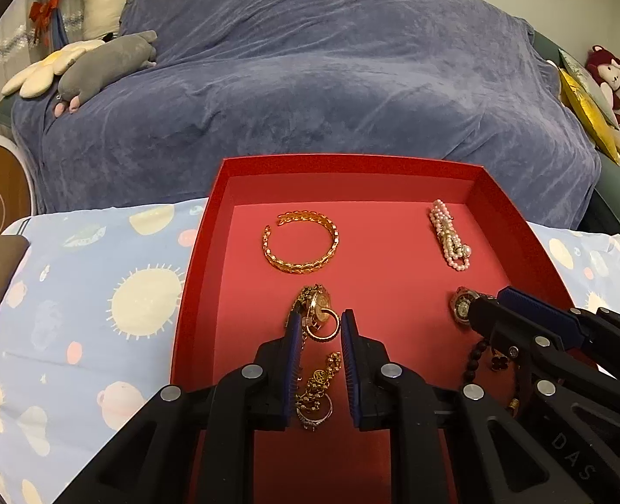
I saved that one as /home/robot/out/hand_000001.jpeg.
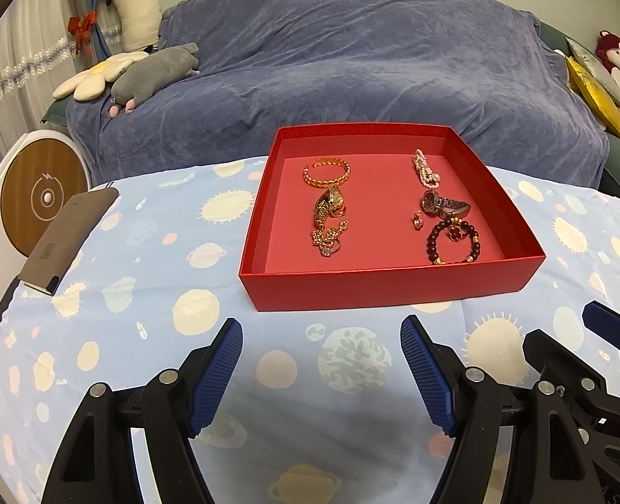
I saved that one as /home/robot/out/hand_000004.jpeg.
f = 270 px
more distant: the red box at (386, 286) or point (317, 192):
point (317, 192)
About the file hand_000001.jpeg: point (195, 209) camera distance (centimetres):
23.1
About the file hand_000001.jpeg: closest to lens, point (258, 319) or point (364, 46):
point (258, 319)
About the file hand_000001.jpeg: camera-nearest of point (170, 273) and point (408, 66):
point (170, 273)
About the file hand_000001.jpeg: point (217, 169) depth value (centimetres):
62.8
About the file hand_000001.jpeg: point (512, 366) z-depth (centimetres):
13.8
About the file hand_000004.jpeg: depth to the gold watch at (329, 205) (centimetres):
27.4
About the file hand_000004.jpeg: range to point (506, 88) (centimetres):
63.5
